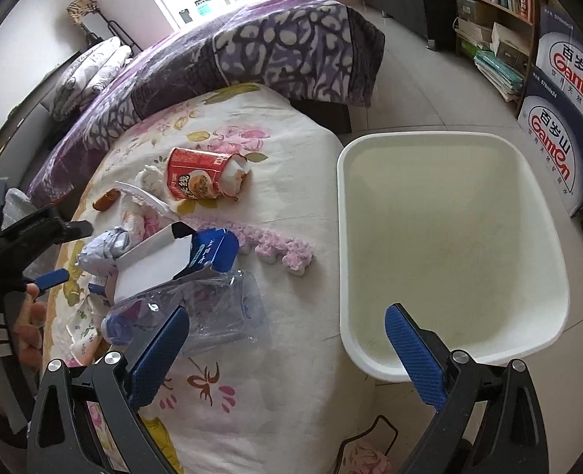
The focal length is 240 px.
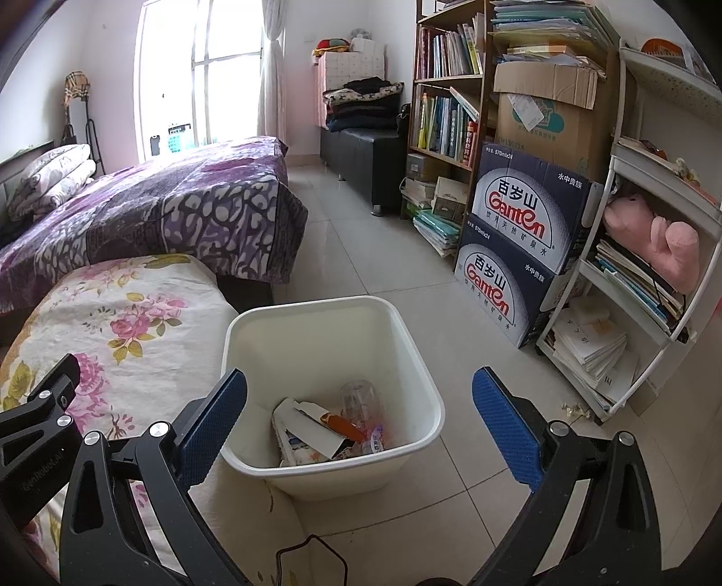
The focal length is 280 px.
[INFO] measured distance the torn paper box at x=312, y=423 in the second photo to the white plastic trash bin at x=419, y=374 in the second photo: 22.1 centimetres.
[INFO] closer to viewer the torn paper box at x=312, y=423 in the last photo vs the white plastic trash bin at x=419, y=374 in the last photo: The white plastic trash bin.
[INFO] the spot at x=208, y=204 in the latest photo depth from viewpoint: 52.4 centimetres.
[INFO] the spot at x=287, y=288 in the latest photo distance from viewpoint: 83.5 centimetres.
